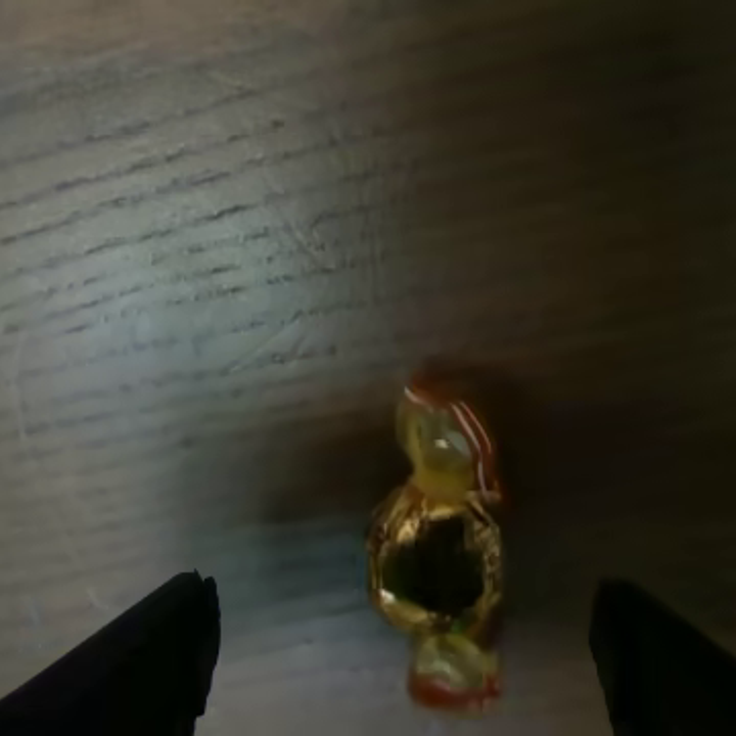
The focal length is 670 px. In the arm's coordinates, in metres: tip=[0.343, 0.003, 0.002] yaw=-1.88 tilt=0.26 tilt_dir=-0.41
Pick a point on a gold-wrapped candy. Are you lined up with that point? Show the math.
Gold-wrapped candy: pixel (432, 538)
Where the gripper would land: (415, 577)
Error right in the image: about 0.003 m
Error up in the image: about 0.006 m
Image right, in the arm's axes = (cos(yaw), sin(yaw)) = (cos(-1.88), sin(-1.88)) = (-0.304, -0.953)
Image up, in the arm's axes = (-sin(yaw), cos(yaw)) = (0.953, -0.304)
Move = error right * image right + error up * image up = 0.003 * (-0.304, -0.953) + 0.006 * (0.953, -0.304) = (0.005, -0.005) m
New position = tip + move = (0.343, 0.003) + (0.005, -0.005) = (0.348, -0.002) m
Length of the move = sqrt(0.005^2 + (-0.005)^2) = 0.007 m
Lined up (within 0.02 m)? 0.007 < 0.02, so yes
